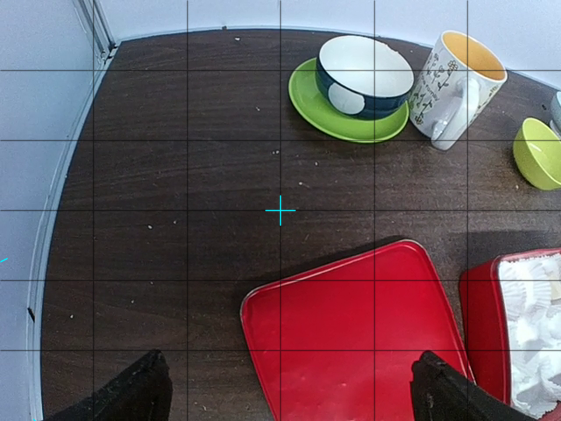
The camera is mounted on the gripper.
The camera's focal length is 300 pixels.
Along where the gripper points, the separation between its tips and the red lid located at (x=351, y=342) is 4.4 inches.
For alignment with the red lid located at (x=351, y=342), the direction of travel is right.
